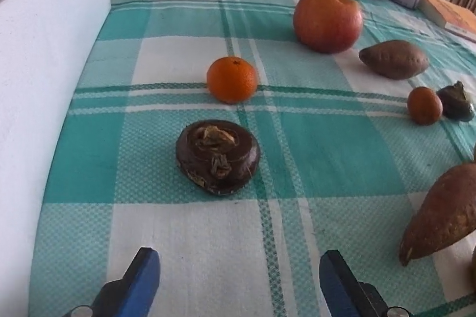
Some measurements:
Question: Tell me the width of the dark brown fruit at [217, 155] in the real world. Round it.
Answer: 0.04 m

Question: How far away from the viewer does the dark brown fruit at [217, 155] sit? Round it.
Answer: 0.15 m

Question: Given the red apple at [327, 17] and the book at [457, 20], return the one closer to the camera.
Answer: the red apple

